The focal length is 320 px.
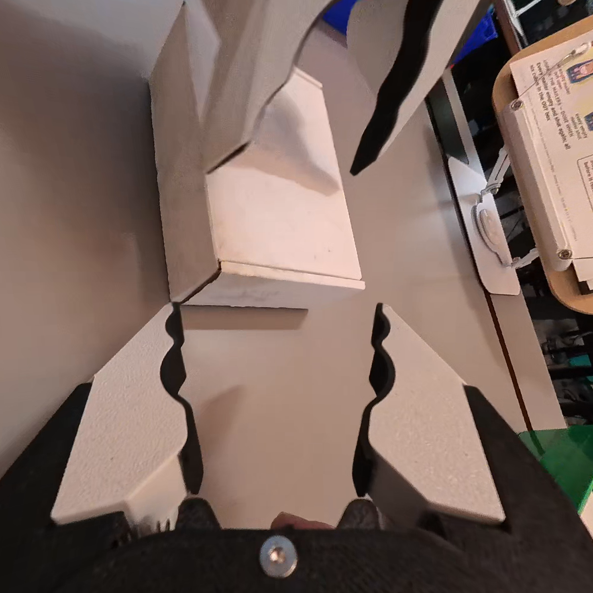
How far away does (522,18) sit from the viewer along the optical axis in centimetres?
171.4

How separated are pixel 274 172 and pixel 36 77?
0.435ft

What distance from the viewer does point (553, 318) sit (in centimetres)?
170.5

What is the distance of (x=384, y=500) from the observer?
6.7cm

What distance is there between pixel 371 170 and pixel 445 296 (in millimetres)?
175

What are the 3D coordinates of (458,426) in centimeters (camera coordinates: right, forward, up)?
(3.8, 7.5, -3.1)

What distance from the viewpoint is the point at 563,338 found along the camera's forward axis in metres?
2.766

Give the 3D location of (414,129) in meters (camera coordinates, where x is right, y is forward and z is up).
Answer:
(0.165, 0.499, 0.232)

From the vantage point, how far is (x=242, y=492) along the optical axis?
171 millimetres

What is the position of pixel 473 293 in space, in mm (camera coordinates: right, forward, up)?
(245, 470, 0)

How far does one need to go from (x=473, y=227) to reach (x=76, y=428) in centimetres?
58.2

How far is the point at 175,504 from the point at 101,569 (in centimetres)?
2.4

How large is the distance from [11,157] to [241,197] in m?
0.110

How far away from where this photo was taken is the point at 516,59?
0.454 m

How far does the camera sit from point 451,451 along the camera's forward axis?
69 mm

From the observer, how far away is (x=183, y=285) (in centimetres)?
16.9

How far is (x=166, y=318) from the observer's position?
0.366 feet
